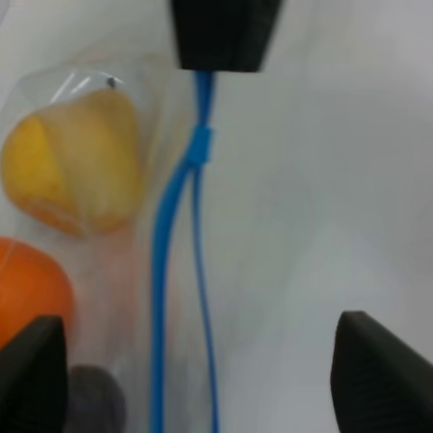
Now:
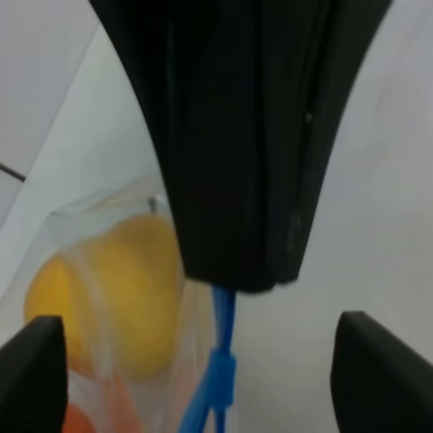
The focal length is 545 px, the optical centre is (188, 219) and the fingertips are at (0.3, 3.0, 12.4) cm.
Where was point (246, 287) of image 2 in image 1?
[226, 65]
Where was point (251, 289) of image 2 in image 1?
[229, 68]
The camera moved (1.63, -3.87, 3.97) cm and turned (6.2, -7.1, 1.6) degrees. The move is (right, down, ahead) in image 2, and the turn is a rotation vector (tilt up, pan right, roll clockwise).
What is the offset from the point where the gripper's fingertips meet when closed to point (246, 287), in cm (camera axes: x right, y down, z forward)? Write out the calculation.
Same point in image 1: (226, 65)
Lens distortion: small
With the camera's turn undone = (226, 65) rotated by (-6.2, 7.1, -1.6) degrees = (290, 123)
Parallax in y = 123 − 287 = -164 px
Pixels from centre = 123 − 219 = -96 px
Depth = (focal length × move down − pixels from centre × move ahead) / parallax = (545 × (-3.87) − (-96) × 3.97) / (-164) = (-2109.15 − (-381.12)) / (-164) = -1728.03 / (-164) = 10.5 cm
Right of the camera = (x − centre x) × depth / focal length = (246 − 188) × 10.5 / 545 = 1.1 cm
Down from the camera = (y − centre y) × depth / focal length = (287 − 219) × 10.5 / 545 = 1.3 cm
Offset = (right, down, depth) − fingertips = (1.1, 1.3, 10.5) − (0.3, 3.0, 12.4) = (0.8, -1.7, -1.9) cm
Between the fingers? no
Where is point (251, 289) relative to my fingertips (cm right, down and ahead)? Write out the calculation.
Same point in image 1: (229, 68)
Lens distortion: small
With the camera's turn undone = (229, 68) rotated by (-6.2, 7.1, -1.6) degrees = (293, 126)
Parallax in y = 126 − 289 = -163 px
Pixels from centre = 126 − 219 = -93 px
Depth = (focal length × move down − pixels from centre × move ahead) / parallax = (545 × (-3.87) − (-93) × 3.97) / (-163) = (-2109.15 − (-369.21)) / (-163) = -1739.94 / (-163) = 10.7 cm
Right of the camera = (x − centre x) × depth / focal length = (251 − 188) × 10.7 / 545 = 1.2 cm
Down from the camera = (y − centre y) × depth / focal length = (289 − 219) × 10.7 / 545 = 1.4 cm
Offset = (right, down, depth) − fingertips = (1.2, 1.4, 10.7) − (0.3, 3.0, 12.4) = (0.9, -1.6, -1.7) cm
Between the fingers? no
